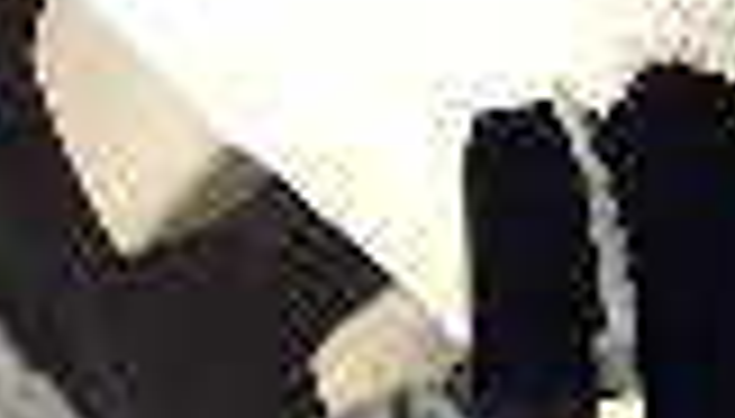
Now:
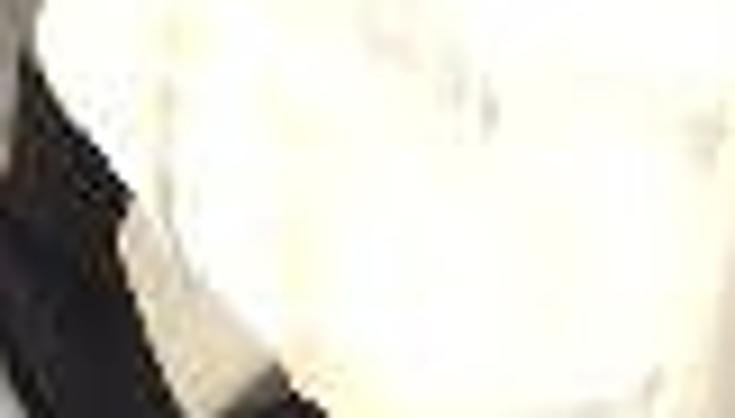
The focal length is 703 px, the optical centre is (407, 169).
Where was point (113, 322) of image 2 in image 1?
[40, 169]
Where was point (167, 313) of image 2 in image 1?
[86, 118]
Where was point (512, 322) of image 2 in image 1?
out of view
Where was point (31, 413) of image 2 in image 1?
out of view
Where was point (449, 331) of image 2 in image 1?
out of view
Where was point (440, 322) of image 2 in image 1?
out of view
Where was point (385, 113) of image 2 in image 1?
out of view
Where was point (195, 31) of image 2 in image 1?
out of view
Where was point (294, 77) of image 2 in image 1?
out of view
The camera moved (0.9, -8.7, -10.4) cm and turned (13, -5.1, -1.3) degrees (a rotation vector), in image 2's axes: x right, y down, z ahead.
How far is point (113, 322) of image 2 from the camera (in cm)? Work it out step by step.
Same point in image 1: (40, 169)
Lens distortion: too large to triangulate
Depth ≈ 238.3 cm
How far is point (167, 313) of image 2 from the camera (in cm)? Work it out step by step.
Same point in image 1: (86, 118)
Lens distortion: too large to triangulate
Depth ≈ 122.9 cm
